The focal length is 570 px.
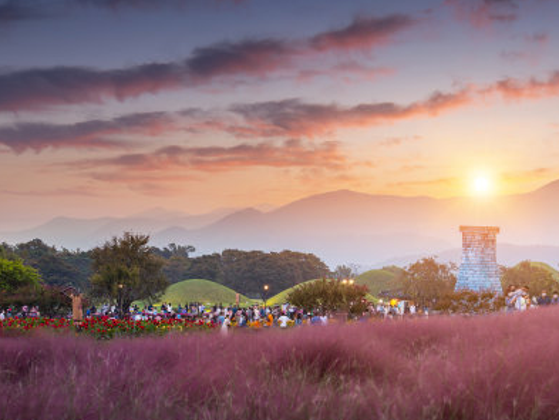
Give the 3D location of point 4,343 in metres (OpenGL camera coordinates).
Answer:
(-3.29, -1.62, -7.29)

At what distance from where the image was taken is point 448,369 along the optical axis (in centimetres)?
407

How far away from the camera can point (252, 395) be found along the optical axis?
13.3 ft

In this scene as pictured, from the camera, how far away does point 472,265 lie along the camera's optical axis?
55.8m

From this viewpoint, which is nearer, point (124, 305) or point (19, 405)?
point (19, 405)

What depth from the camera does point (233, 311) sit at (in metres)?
31.9

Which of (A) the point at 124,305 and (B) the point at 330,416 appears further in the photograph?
(A) the point at 124,305

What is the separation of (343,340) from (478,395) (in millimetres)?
2565

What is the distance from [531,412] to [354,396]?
1.13m

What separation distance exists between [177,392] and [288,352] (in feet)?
5.03

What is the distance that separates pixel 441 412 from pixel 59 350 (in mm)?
4883

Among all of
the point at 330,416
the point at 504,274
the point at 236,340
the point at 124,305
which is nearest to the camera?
the point at 330,416

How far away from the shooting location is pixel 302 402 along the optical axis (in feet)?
12.5

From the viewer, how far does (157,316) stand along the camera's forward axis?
24.0 meters

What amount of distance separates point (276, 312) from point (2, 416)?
22.3m

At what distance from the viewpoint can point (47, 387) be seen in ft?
14.1

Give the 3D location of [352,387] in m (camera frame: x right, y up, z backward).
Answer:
(0.56, -1.37, -4.35)

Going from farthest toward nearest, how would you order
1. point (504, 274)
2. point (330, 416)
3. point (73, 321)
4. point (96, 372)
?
point (504, 274)
point (73, 321)
point (96, 372)
point (330, 416)

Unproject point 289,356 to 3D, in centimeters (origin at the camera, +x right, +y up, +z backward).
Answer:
(11, -147, -574)

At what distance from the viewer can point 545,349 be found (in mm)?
4442

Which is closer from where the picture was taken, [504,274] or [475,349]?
[475,349]

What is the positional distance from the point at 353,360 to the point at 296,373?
740mm

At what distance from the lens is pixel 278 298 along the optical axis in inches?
2848
